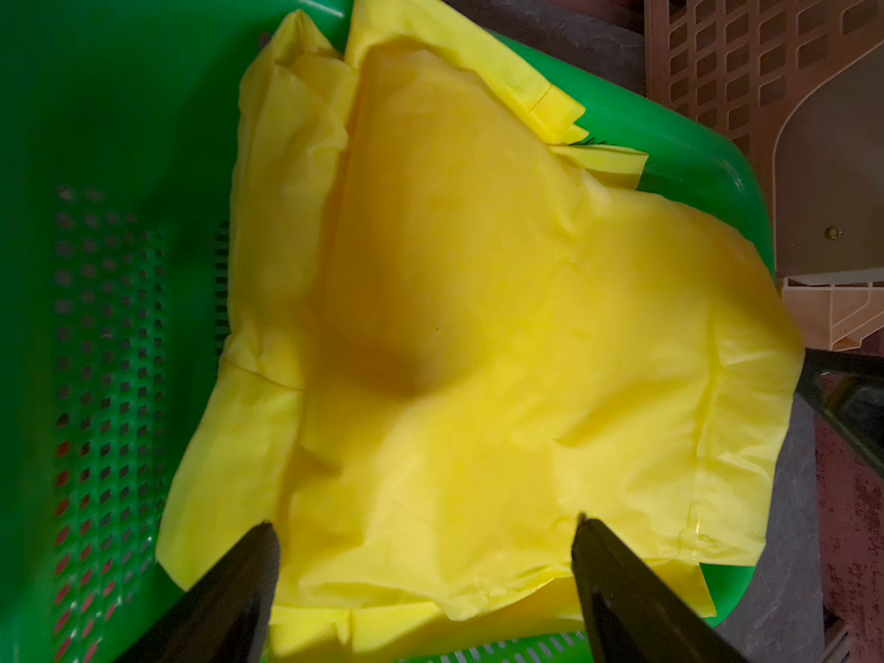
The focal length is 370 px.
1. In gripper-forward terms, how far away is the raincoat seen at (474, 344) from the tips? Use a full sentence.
For the fingertips to be even with the raincoat seen at (474, 344), the arm must advance 6.1 centimeters.
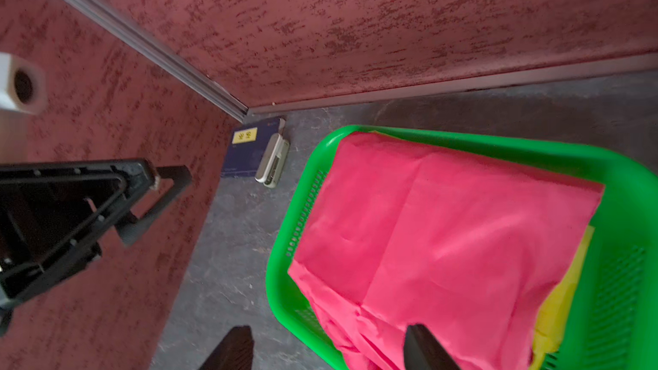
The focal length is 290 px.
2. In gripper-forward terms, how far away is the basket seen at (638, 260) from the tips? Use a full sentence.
For the fingertips to be even with the basket seen at (638, 260), the arm must advance 10.9 centimeters.
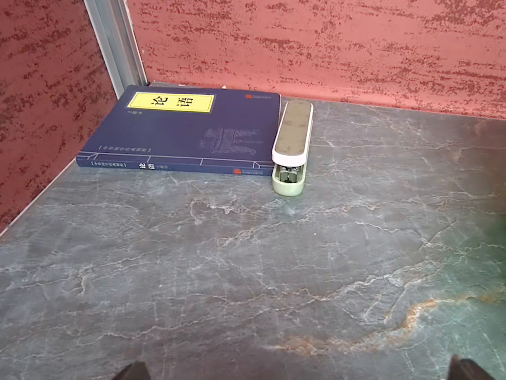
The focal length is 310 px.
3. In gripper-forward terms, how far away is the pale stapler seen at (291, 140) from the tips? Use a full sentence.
For the fingertips to be even with the pale stapler seen at (291, 140), the arm must advance 20.0 centimeters.
